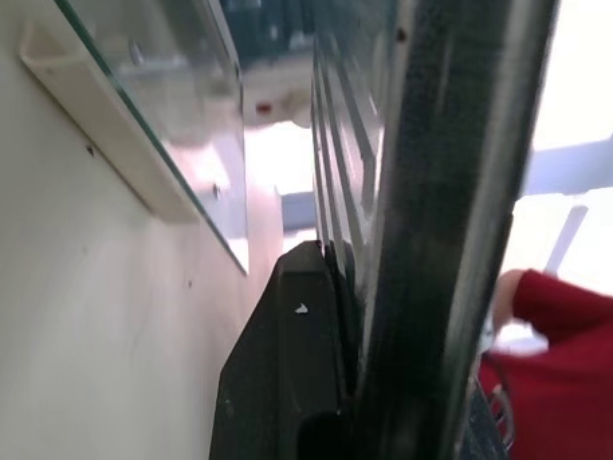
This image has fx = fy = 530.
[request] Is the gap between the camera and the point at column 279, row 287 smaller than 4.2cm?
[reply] no
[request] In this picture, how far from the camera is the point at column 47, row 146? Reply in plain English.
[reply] The depth is 17.7cm.
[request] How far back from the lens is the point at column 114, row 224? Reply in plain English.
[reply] Approximately 22.2cm.
